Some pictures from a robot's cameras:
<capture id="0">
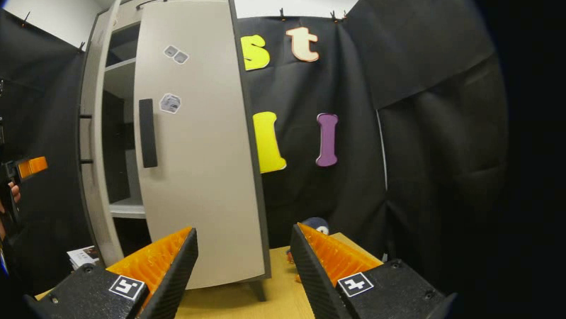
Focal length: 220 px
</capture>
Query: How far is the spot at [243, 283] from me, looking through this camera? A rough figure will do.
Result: Roughly 22 inches
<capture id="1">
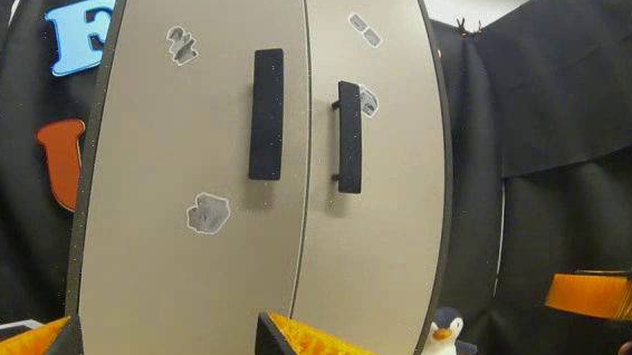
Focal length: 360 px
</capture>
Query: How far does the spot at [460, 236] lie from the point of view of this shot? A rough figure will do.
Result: Roughly 46 inches
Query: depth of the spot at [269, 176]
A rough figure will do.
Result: Roughly 14 inches
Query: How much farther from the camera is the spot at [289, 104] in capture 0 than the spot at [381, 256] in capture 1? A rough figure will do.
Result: 22 inches
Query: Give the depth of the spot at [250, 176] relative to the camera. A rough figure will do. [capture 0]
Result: Roughly 17 inches
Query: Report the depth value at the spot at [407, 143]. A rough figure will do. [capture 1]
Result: Roughly 20 inches
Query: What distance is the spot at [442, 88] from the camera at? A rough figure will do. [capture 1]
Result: Roughly 21 inches
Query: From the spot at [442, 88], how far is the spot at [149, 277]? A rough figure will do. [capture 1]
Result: Roughly 20 inches
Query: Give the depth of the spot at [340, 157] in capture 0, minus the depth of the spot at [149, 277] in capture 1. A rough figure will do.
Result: 30 inches
